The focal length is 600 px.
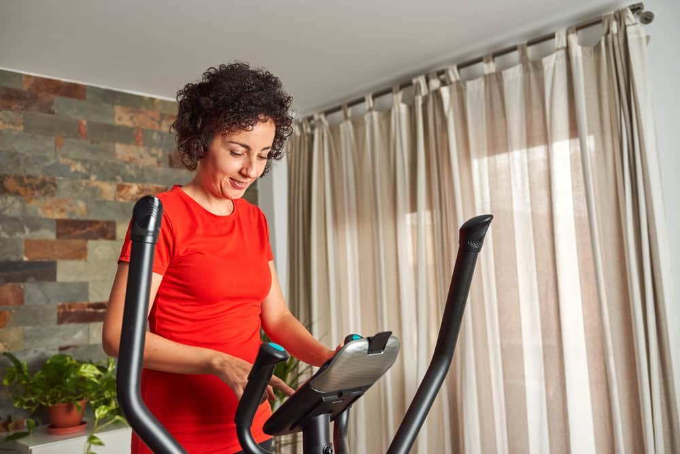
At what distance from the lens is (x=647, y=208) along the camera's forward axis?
97.9 inches

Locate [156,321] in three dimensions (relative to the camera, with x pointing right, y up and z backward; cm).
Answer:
(-37, -19, -121)

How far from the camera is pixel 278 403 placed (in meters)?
4.02

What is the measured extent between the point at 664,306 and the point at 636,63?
1.03 meters

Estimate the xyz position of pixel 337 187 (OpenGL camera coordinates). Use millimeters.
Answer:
(-16, 255, -3893)

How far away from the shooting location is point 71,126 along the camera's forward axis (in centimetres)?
345

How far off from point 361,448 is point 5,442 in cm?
190

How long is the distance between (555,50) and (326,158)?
161cm

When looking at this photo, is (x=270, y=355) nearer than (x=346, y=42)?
Yes

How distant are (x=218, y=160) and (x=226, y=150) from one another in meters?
0.03

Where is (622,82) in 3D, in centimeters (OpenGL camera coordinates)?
(122, 62, -257)

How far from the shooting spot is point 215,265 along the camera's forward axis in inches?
47.8

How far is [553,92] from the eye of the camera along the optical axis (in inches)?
111

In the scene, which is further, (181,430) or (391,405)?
(391,405)

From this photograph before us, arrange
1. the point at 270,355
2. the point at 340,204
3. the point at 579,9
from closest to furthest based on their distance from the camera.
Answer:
the point at 270,355 → the point at 579,9 → the point at 340,204

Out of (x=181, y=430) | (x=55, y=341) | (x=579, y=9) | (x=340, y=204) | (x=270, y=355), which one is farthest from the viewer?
(x=340, y=204)

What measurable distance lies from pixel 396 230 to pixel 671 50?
5.37 ft

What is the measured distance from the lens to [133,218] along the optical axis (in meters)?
0.71

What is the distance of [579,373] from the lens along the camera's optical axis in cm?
268

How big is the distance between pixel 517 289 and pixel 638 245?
610 mm

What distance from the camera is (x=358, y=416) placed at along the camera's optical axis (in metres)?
3.60

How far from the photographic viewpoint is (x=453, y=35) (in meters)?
3.02
